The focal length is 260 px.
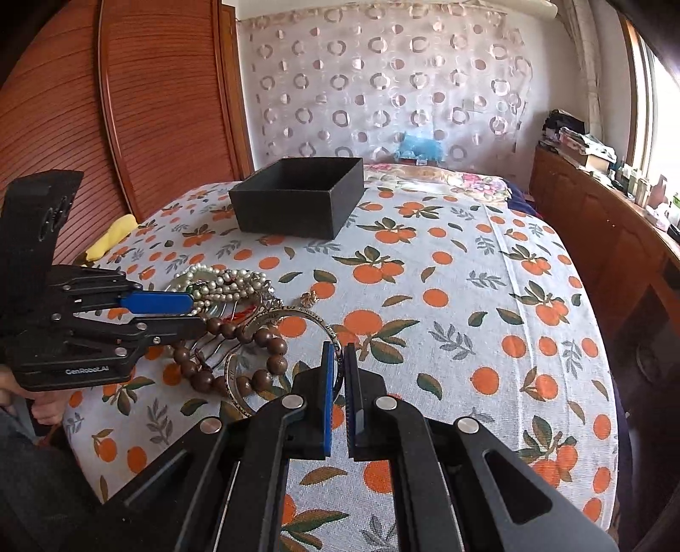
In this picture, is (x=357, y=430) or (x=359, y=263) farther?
(x=359, y=263)

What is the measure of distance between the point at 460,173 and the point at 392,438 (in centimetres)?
149.3

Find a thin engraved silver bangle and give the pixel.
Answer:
(298, 316)

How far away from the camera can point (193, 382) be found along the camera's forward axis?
147 mm

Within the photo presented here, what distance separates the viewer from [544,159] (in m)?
1.320

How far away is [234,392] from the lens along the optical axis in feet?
0.479

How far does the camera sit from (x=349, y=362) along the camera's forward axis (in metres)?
0.104

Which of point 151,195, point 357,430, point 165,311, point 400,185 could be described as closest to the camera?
point 357,430

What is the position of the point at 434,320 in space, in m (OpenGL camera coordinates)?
(0.072, -0.025, -0.185)

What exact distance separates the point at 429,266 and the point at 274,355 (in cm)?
15.6

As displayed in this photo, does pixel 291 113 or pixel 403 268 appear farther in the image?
pixel 291 113

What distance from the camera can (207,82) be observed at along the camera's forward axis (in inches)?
34.58

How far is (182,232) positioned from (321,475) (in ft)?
1.187

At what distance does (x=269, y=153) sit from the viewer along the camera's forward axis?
213.8 centimetres

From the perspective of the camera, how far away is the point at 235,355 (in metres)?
0.174

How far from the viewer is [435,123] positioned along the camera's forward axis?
1642mm

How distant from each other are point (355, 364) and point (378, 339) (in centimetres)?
7.9

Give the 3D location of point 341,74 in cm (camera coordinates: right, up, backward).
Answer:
(2.5, 164.7, -153.4)
